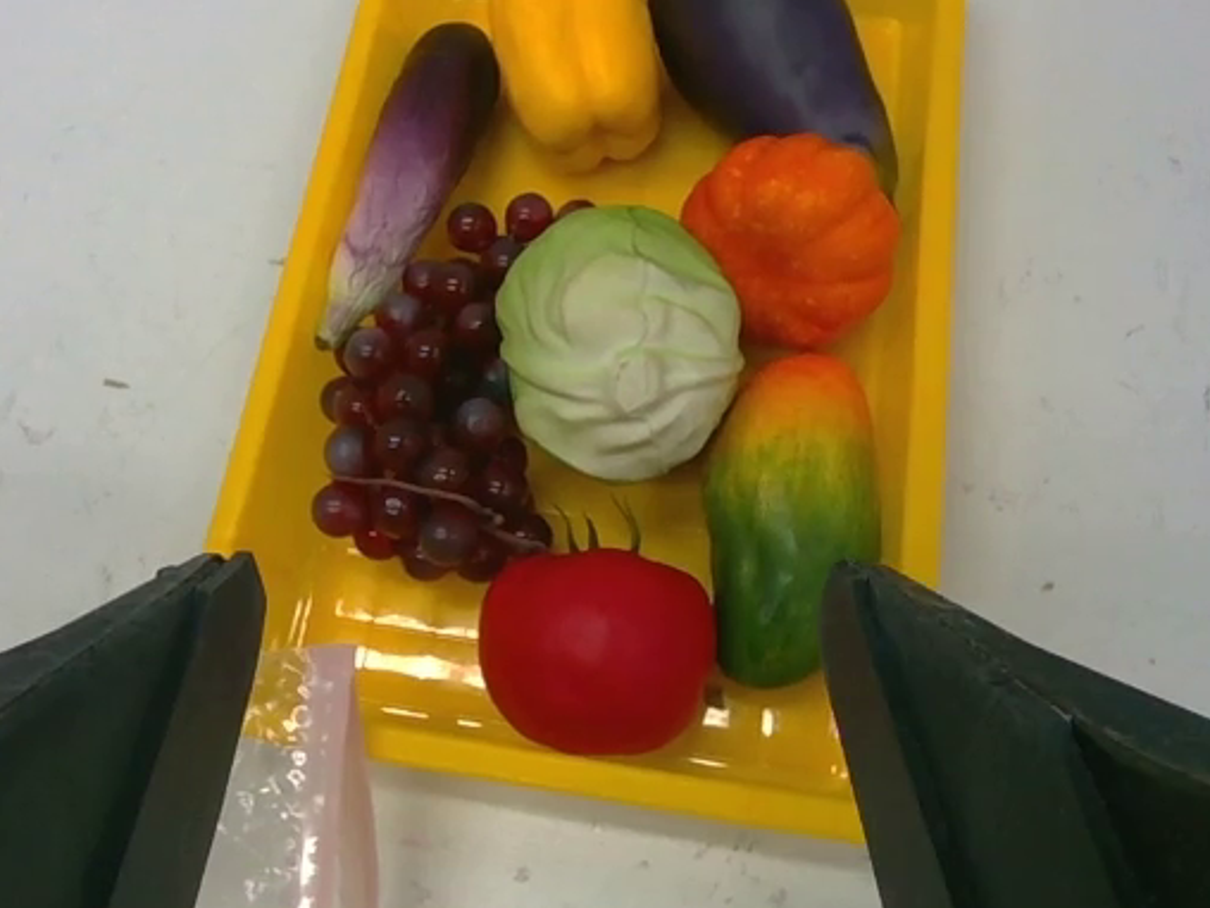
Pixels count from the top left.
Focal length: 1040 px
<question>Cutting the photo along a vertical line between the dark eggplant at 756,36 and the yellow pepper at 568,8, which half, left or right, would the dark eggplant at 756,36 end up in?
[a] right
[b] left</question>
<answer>a</answer>
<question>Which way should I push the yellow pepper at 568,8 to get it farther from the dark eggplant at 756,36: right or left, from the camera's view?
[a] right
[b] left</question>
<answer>b</answer>
